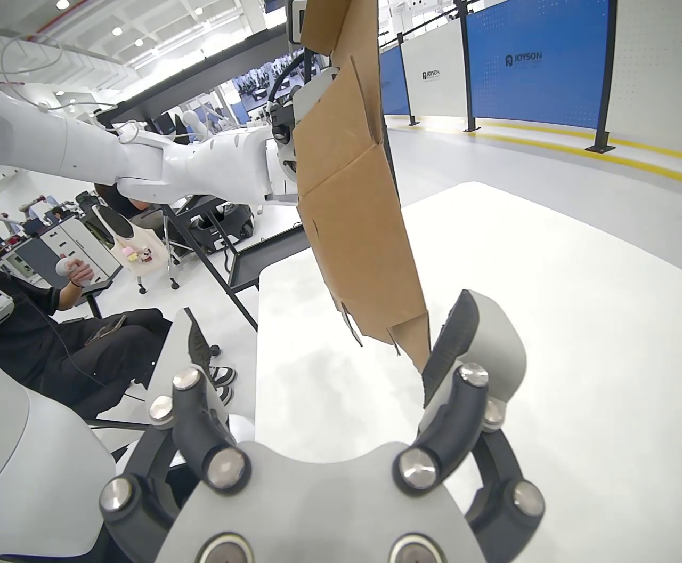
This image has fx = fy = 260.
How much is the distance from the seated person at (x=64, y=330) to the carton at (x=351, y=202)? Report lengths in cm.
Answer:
119.0 cm.
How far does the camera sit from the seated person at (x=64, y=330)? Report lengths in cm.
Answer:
84.3 cm.
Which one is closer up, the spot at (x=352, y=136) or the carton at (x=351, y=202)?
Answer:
The spot at (x=352, y=136).
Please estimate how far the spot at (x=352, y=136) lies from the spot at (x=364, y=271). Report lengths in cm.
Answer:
8.5 cm.
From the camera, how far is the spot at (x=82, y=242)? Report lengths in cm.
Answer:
215.5 cm.
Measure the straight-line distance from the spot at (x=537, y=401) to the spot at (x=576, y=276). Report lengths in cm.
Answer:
20.3 cm.
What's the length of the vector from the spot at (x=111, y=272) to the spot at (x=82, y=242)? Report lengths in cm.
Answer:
36.1 cm.
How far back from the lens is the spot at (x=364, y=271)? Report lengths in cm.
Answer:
17.7 cm.
